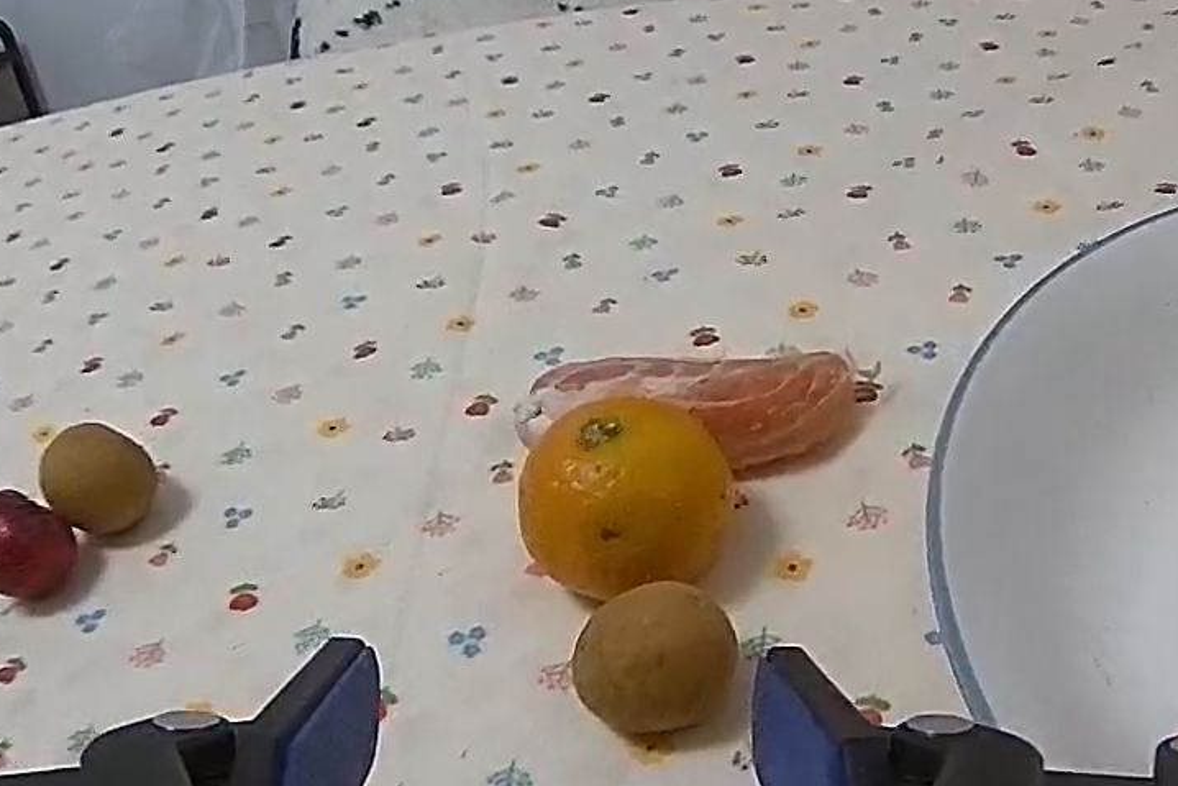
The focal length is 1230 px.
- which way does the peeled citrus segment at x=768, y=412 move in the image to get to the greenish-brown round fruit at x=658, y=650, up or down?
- Down
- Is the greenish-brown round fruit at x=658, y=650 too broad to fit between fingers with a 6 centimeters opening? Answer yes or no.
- No
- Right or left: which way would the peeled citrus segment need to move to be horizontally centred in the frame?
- Left
